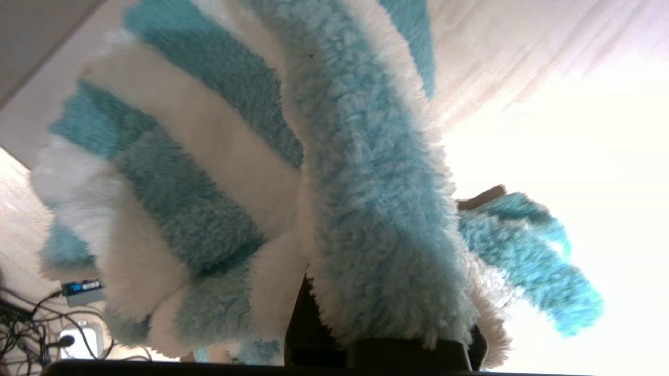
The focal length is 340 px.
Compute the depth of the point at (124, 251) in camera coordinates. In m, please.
0.120 m

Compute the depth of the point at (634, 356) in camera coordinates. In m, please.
0.219 m

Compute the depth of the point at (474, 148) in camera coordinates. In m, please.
0.186 m

